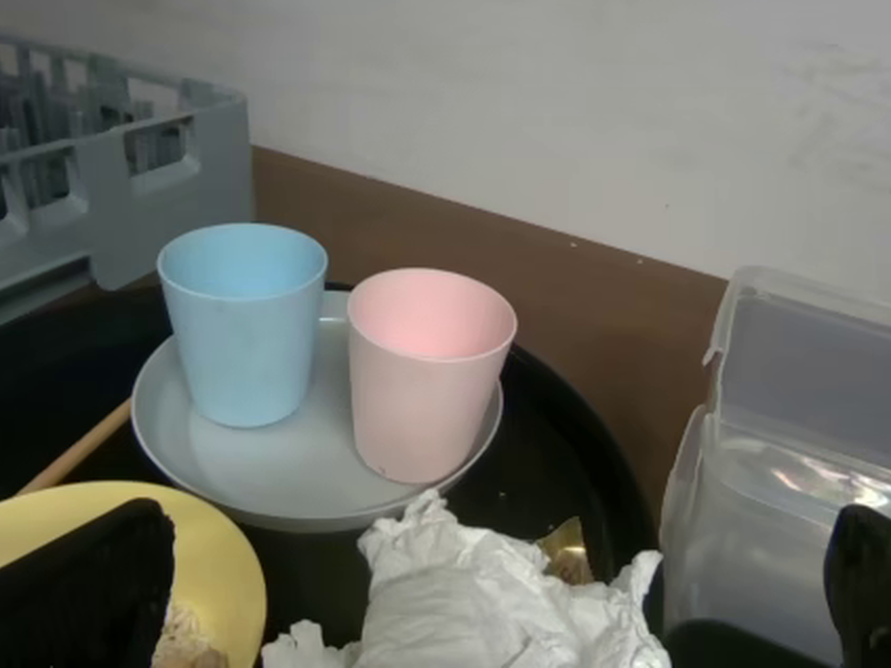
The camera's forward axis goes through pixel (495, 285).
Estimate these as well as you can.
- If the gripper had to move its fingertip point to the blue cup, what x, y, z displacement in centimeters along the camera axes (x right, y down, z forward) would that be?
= (-13.1, -4.4, 25.8)
